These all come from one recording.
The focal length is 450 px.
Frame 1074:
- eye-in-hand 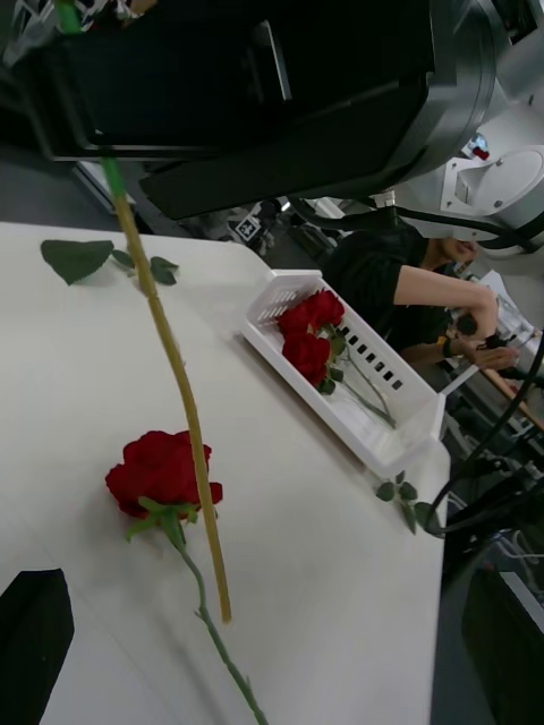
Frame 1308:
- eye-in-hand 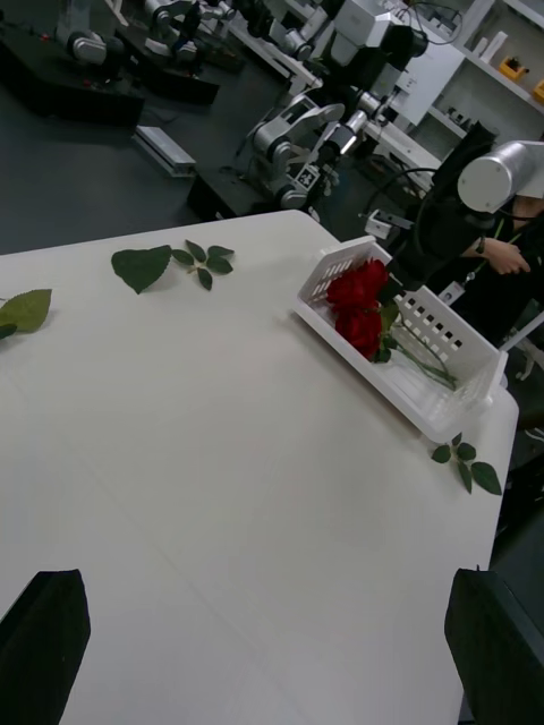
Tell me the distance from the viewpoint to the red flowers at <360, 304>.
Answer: 77.4 centimetres.
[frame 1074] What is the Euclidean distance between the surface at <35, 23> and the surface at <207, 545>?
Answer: 284.2 centimetres.
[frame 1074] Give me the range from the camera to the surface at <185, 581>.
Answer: 36.3 centimetres.
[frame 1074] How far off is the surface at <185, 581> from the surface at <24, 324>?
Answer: 29.6 centimetres.
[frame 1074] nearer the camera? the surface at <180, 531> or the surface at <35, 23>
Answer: The surface at <180, 531>.
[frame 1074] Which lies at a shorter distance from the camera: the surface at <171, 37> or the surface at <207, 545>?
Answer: The surface at <171, 37>.
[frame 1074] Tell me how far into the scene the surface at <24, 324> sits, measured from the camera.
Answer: 44.8 centimetres.
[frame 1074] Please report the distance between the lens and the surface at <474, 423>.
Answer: 372.6 centimetres.
